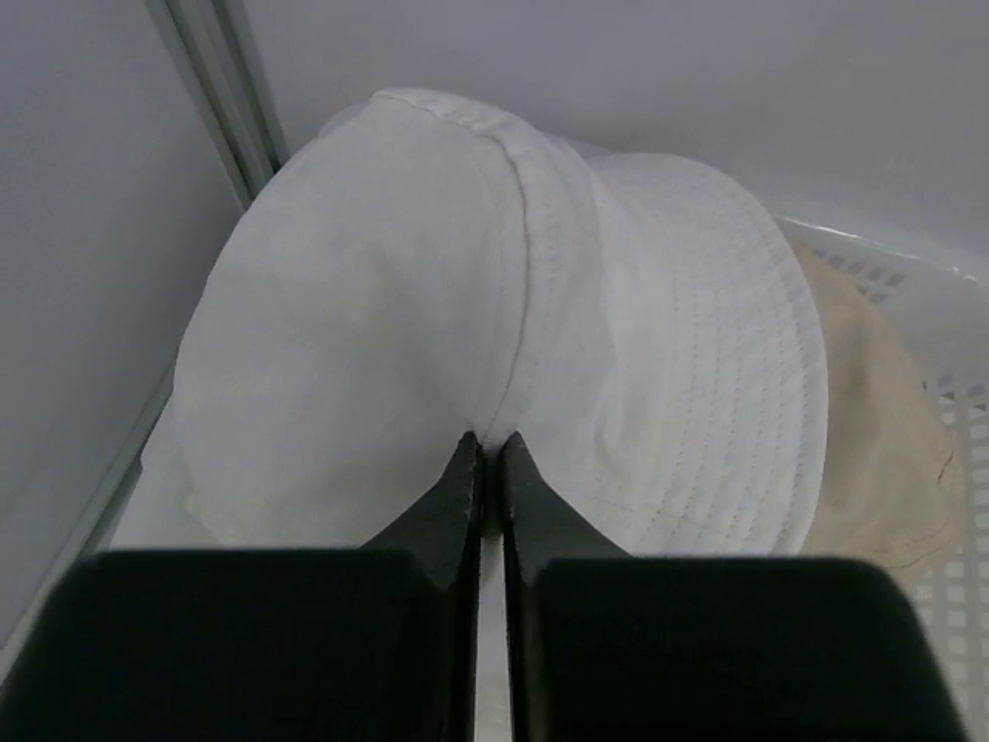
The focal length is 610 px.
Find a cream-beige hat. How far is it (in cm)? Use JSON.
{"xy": [873, 419], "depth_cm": 19.9}
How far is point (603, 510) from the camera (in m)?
0.16
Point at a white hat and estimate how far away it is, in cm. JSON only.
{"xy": [465, 279], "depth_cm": 15.4}
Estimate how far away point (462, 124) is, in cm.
17.1
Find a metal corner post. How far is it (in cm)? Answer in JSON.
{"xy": [224, 93], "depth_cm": 33.5}
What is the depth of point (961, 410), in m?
0.29
